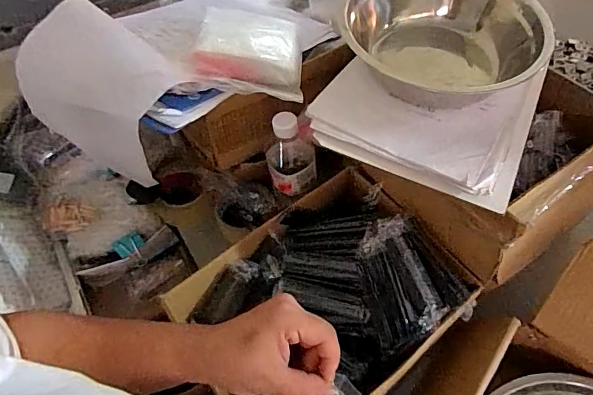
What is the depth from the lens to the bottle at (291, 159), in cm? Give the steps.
Opposite edges: (286, 111), (294, 196)
Actual span across the view ≈ 11.7 cm
Span in the image = sqrt((294 - 286)^2 + (196 - 111)^2) = 85 px
Focal length ≈ 430 px
Depth = focal length * actual span / span in the image = 430 * 11.7 / 85 = 59.2 cm
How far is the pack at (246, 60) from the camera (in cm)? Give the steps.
Opposite edges: (197, 36), (301, 65)
Actual span across the view ≈ 13.9 cm
Span in the image = sqrt((301 - 197)^2 + (65 - 36)^2) = 108 px
Depth = focal length * actual span / span in the image = 430 * 13.9 / 108 = 55.3 cm
